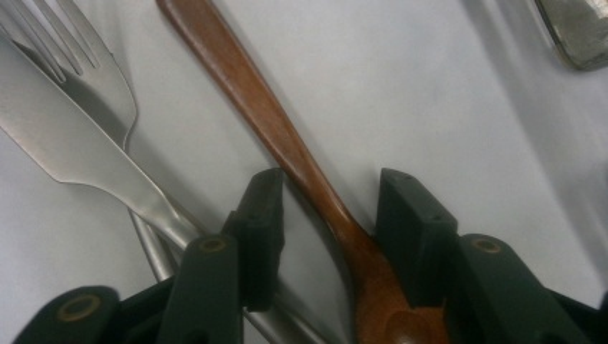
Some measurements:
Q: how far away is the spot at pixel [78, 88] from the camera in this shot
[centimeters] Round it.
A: Roughly 10 centimeters.
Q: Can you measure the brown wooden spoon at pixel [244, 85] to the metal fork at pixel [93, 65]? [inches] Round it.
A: Roughly 2 inches.
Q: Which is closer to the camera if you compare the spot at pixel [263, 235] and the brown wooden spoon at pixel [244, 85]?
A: The spot at pixel [263, 235].
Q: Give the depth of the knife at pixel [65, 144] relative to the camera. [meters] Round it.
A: Roughly 0.10 meters.
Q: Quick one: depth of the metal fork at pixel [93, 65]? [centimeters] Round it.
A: Roughly 11 centimeters.
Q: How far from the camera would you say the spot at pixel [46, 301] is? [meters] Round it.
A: Roughly 0.11 meters.
